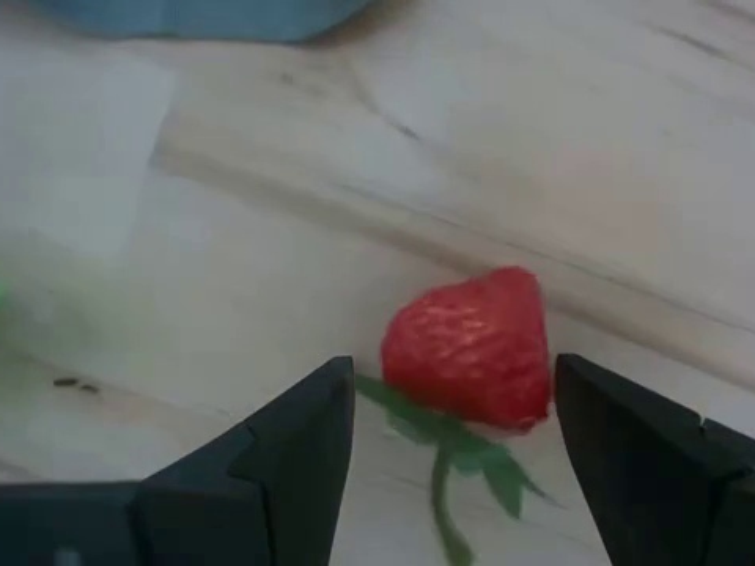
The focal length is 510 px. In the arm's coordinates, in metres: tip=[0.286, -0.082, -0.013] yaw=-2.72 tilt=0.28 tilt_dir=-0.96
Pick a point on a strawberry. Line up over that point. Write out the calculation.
Strawberry: pixel (471, 349)
Spot straight below the gripper: (456, 373)
Error right in the picture ≈ 0.002 m
Error up in the picture ≈ 0.008 m
Picture right, in the arm's axes = (cos(yaw), sin(yaw)) = (cos(-2.72), sin(-2.72)) = (-0.912, -0.409)
Picture up, in the arm's axes = (-sin(yaw), cos(yaw)) = (0.409, -0.912)
Move = error right × picture right + error up × picture up = 0.002 × (-0.912, -0.409) + 0.008 × (0.409, -0.912) = (0.001, -0.008) m
New position = tip + move = (0.286, -0.082) + (0.001, -0.008) = (0.287, -0.090) m
Distance to move = √(0.001² + (-0.008)²) = 0.008 m
Already lined up (within 0.02 m)? 0.008 < 0.02, so yes
